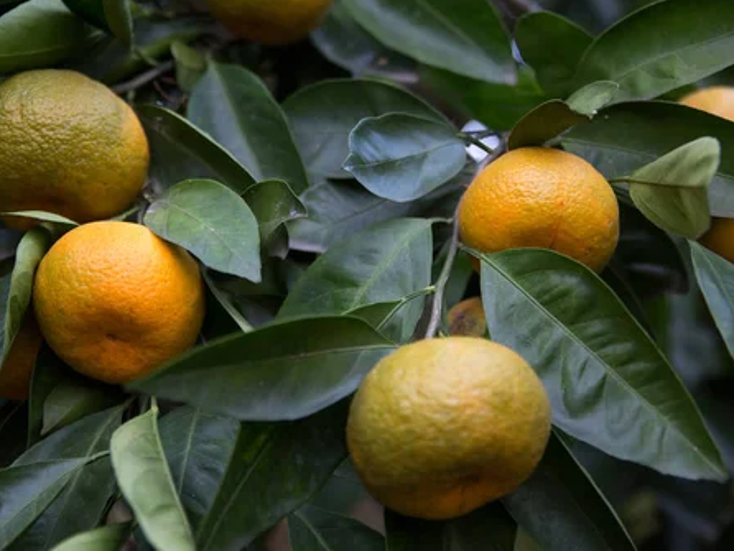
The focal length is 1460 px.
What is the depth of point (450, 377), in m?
0.45
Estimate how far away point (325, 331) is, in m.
0.47
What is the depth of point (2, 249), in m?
0.58
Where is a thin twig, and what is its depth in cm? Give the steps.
Position in the image: (144, 78)
Endpoints: (114, 91), (173, 63)
Apparent size = sqrt((173 - 114)**2 + (91 - 63)**2) = 65 px
Physical size ~ 2.7 cm
Depth = focal length * physical size / apparent size = 1460 * 2.7 / 65 = 60.6 cm
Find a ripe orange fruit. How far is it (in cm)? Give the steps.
Position in the image: (446, 426)
Endpoints: (353, 459), (543, 392)
Apparent size = sqrt((543 - 353)**2 + (459 - 392)**2) = 201 px
Physical size ~ 6.2 cm
Depth = focal length * physical size / apparent size = 1460 * 6.2 / 201 = 45.0 cm
